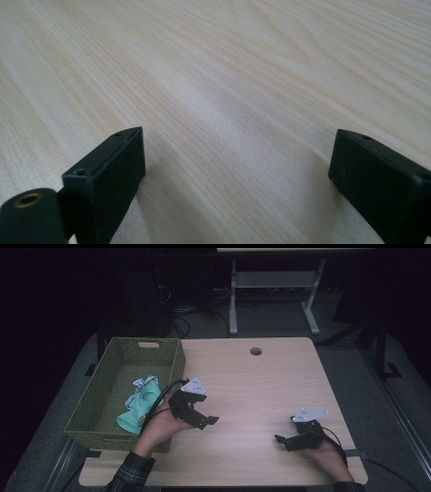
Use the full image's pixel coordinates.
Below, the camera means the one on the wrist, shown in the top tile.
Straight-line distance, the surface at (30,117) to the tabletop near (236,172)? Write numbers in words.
one hundred ten millimetres
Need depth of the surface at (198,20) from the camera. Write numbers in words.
one hundred fifty-one millimetres
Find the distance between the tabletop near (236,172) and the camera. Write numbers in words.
one hundred one millimetres
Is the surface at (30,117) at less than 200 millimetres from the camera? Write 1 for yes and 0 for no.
1
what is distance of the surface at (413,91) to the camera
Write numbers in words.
one hundred twenty-three millimetres
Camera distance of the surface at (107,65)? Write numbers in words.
one hundred thirty-two millimetres
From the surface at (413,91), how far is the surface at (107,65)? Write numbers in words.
one hundred seventy-eight millimetres
